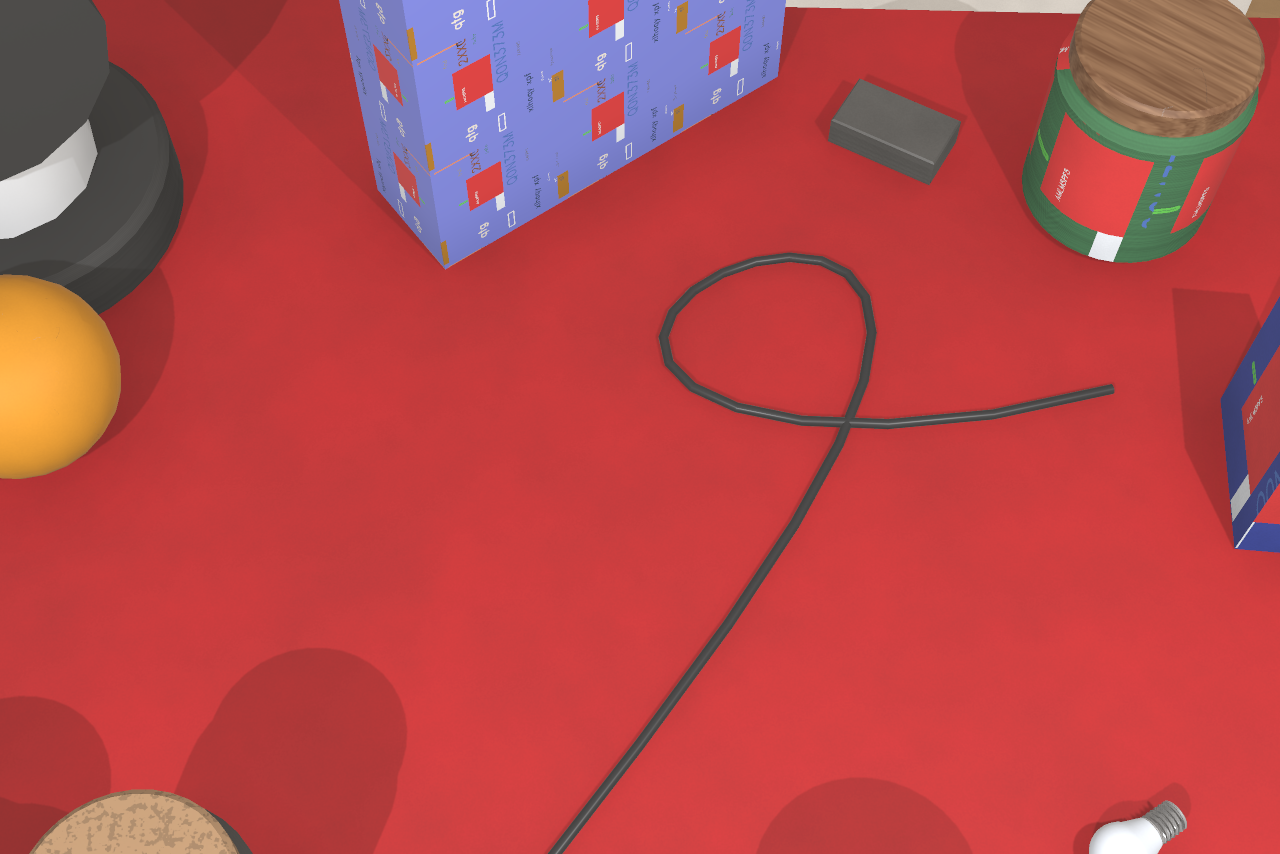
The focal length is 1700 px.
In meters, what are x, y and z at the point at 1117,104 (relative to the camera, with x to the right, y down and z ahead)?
(0.184, -0.124, 0.654)

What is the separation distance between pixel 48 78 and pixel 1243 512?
1.558 ft

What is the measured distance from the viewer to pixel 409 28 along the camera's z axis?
0.601 m

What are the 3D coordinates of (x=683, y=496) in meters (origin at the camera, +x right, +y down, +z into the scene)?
(0.017, 0.027, 0.671)

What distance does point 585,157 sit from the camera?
73.0 centimetres

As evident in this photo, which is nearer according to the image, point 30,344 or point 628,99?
point 30,344

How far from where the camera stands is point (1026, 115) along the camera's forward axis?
0.771 m

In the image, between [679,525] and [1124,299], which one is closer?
[679,525]

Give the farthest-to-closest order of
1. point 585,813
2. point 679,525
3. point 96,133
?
point 96,133, point 679,525, point 585,813

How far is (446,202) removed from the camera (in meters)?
0.690

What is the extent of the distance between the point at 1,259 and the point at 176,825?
0.292 meters

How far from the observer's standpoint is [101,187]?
2.308 feet

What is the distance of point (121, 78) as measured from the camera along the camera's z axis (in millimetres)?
734

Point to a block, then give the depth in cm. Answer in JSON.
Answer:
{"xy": [894, 131], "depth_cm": 74.6}

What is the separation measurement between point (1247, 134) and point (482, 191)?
347mm

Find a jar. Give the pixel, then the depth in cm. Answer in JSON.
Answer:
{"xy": [1141, 124], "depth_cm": 65.5}

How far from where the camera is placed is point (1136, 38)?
66.6 centimetres

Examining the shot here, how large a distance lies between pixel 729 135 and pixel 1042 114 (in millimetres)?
140

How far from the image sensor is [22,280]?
64.3cm
